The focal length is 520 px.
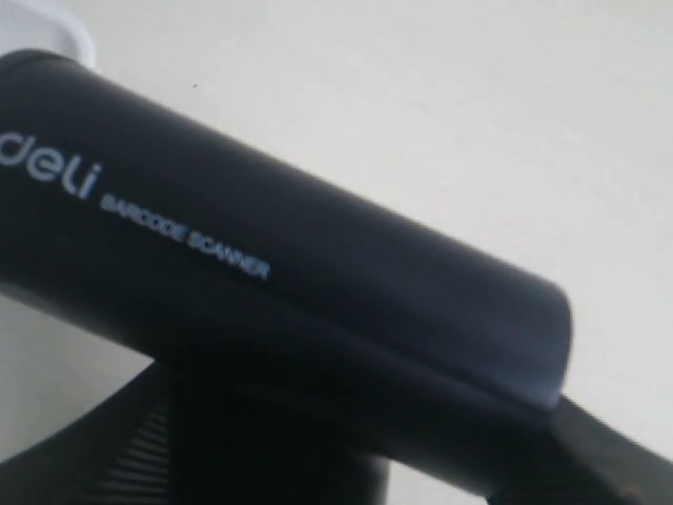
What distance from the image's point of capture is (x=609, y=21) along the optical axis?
31.8 cm

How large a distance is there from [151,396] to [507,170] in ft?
0.748

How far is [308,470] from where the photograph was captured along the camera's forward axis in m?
0.095

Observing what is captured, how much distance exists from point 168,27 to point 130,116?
22.5 centimetres

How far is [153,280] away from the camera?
0.079 m

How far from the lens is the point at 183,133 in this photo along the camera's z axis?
8.8 centimetres

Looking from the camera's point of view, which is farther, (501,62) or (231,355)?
(501,62)

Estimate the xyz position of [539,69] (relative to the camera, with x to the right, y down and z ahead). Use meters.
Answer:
(0.117, -0.092, 0.298)

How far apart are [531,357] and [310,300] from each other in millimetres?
36

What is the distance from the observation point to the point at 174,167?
83 millimetres

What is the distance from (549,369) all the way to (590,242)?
0.205 m

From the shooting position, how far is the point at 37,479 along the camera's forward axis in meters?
0.065

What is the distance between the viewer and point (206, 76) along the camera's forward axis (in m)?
0.276

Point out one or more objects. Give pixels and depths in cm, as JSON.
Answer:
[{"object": "scanner", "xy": [263, 274], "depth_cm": 7.9}]

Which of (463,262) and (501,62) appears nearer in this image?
(463,262)

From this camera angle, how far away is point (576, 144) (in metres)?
0.282

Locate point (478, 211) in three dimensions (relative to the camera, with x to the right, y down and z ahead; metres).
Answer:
(0.073, -0.010, 0.262)
